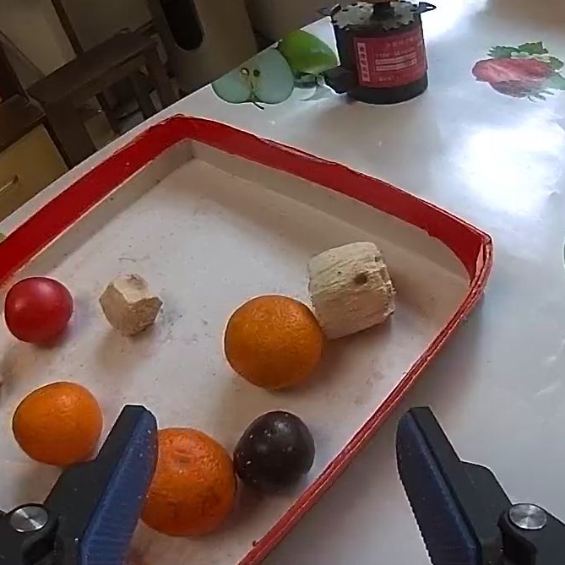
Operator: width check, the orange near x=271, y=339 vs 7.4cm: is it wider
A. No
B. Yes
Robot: A
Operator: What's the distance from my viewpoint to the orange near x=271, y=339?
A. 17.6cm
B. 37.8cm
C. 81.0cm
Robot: A
